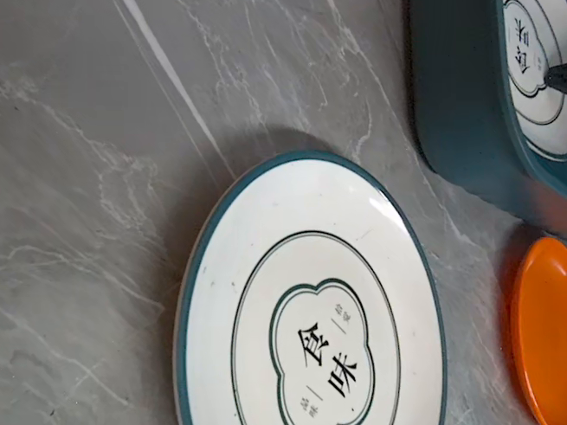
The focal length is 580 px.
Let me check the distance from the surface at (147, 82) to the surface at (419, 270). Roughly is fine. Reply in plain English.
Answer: Taking depth into account, the surface at (147, 82) and the surface at (419, 270) are 7 in apart.
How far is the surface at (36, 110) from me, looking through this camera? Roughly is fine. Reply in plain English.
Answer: The surface at (36, 110) appears at a camera distance of 8 in.
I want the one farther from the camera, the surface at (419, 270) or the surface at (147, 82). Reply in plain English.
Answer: Seen from the camera, of the surface at (419, 270) and the surface at (147, 82) the further one is the surface at (419, 270).
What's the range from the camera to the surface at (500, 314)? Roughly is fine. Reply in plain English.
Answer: Looking through the camera, the surface at (500, 314) is about 17 in away.
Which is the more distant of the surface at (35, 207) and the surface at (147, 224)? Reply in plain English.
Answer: As for the surface at (35, 207) and the surface at (147, 224), the farther away is the surface at (147, 224).
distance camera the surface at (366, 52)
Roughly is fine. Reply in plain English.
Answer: The photo places the surface at (366, 52) at a depth of 14 in.
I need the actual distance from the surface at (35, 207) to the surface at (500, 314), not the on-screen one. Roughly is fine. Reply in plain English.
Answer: The distance from the surface at (35, 207) to the surface at (500, 314) is 14 in.
